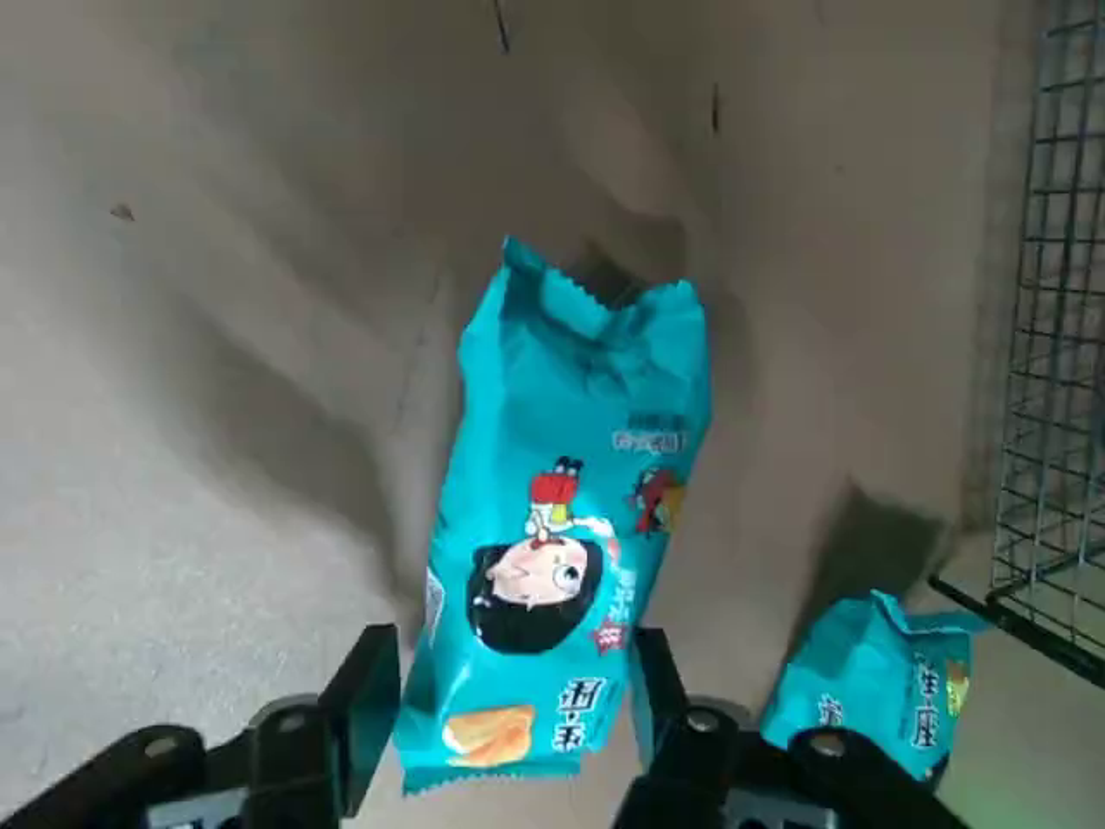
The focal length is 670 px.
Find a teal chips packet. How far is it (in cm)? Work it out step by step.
Location: (570, 527)
Opposite edges: (518, 777), (597, 301)
Size in the image = √((597 − 518)² + (777 − 301)²) = 483 px
Real size ≈ 10.5 cm
Distance = focal length × real size ÷ size in the image = 670 × 10.5 ÷ 483 = 14.6 cm
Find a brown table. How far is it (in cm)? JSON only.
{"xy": [206, 348], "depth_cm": 13.9}
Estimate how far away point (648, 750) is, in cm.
11.5
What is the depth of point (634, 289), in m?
0.167
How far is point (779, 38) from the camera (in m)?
0.161
